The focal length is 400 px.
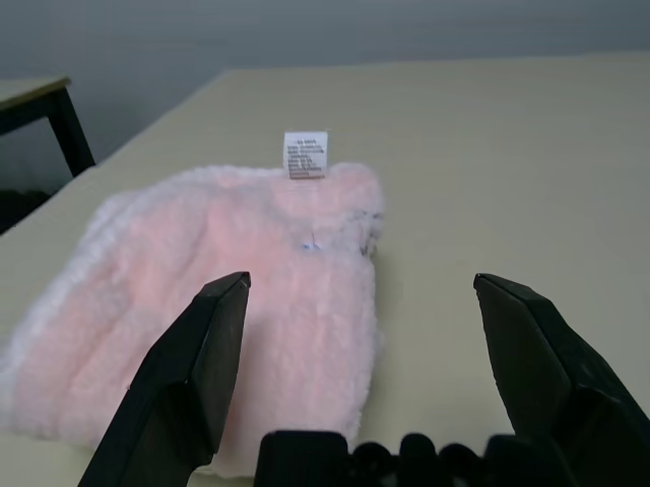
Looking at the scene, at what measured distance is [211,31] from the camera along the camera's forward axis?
1068mm

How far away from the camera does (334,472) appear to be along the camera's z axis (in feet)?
0.202

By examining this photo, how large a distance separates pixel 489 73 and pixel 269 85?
44.0cm

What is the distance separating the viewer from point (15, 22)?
1.219 metres

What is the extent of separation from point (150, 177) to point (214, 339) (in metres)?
0.438

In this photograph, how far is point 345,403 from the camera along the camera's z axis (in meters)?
0.139

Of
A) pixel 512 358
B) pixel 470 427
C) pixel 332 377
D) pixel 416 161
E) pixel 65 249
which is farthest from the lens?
pixel 416 161

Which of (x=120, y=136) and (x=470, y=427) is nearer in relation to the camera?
(x=470, y=427)

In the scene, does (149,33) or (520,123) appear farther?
(149,33)

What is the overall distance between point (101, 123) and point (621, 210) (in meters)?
1.518

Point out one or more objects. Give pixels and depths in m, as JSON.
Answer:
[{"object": "towel", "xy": [295, 315], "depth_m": 0.160}]

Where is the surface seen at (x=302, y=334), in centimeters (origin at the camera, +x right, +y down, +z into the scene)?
(-0.8, 3.3, 15.5)

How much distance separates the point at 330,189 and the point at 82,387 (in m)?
0.144

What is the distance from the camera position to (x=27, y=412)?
0.490 ft

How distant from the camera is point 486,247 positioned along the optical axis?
307 mm

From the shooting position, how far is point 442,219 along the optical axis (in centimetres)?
34.4

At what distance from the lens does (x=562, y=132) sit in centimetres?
49.0

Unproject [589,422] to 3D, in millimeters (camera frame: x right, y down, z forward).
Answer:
(52, 34, 78)
